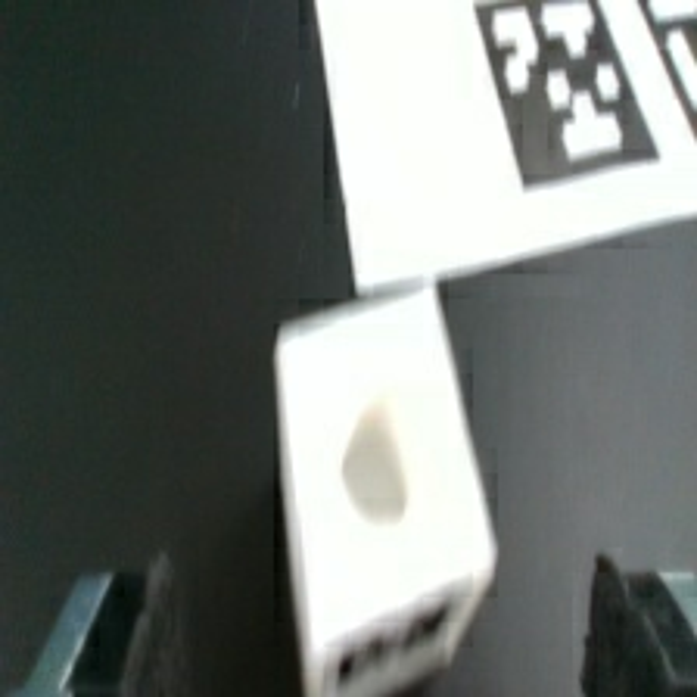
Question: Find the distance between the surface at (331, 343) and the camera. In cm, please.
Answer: 8.9 cm.

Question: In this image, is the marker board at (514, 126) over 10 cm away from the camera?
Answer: Yes.

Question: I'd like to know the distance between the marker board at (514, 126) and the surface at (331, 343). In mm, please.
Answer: 91 mm.

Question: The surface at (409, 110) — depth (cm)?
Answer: 15.1 cm.

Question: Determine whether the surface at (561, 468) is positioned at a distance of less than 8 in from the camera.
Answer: Yes.

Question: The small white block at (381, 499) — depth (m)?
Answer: 0.082 m.

